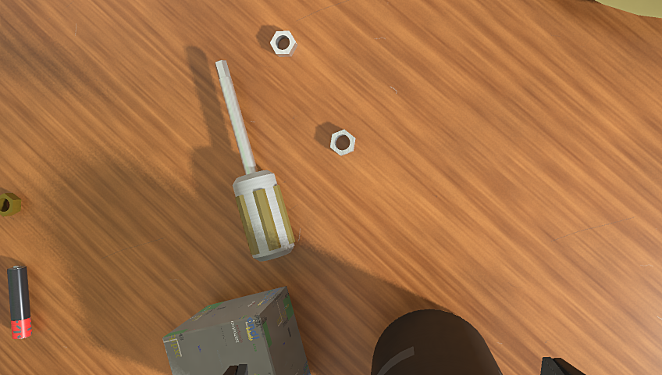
1. Give me the depth of the spot at (x=157, y=274).
around 282 millimetres
2. What's the range from the camera to the battery at pixel (x=19, y=301)?
around 285 millimetres
3. Compare the depth of the box at pixel (x=240, y=337) and the nut at pixel (x=334, y=141); which is closer to the camera?
the box
4. In this picture, how far from the camera is the screwdriver at pixel (x=256, y=188)?
around 246 millimetres
5. Which is nearer in depth, the spot at (x=3, y=82) or the spot at (x=574, y=270)?
the spot at (x=574, y=270)
6. So how far away from us is the spot at (x=197, y=58) in this picture?
around 273 millimetres
